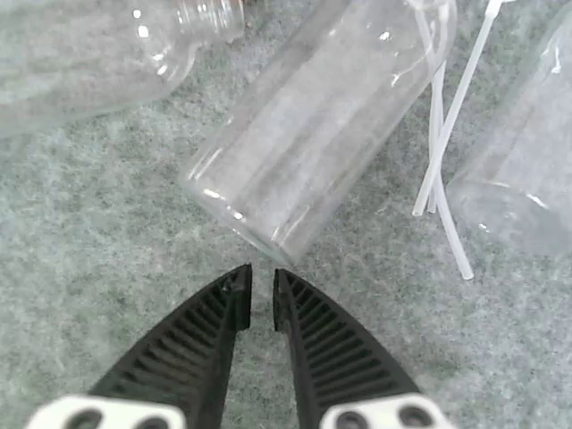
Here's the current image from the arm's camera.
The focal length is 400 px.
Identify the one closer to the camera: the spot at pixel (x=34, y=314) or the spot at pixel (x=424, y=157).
The spot at pixel (x=34, y=314) is the nearer one.

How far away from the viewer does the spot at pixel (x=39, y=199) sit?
Maybe 12.6 centimeters.

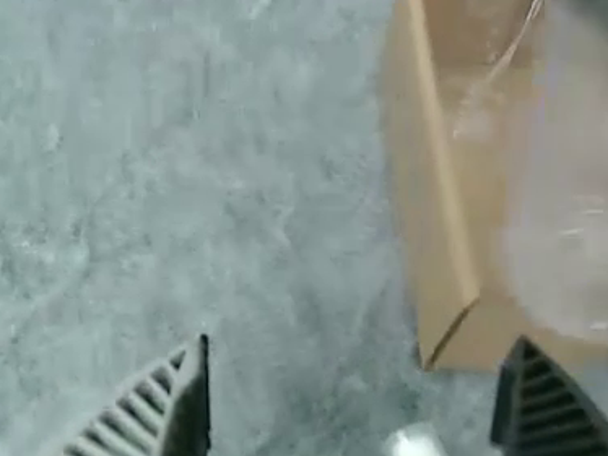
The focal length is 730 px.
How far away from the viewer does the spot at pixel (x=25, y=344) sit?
Maybe 24.6 centimeters.

